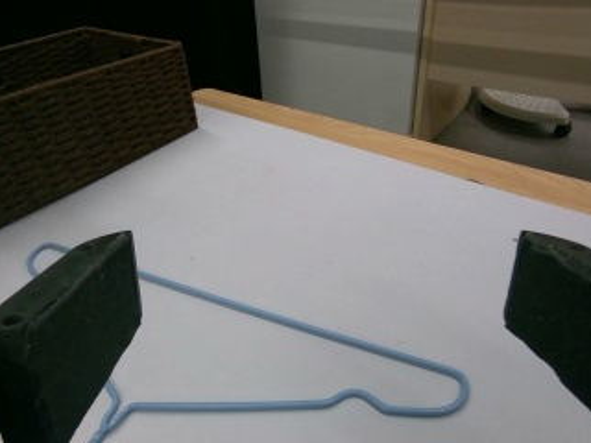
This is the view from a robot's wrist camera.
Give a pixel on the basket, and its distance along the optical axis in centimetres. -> column 34, row 130, 41.1 cm
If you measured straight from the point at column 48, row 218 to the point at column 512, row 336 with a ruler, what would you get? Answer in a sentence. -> That's roughly 45.0 cm.
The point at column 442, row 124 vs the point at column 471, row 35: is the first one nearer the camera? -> no
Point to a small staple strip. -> I can't answer that: there isn't a small staple strip in the photo.
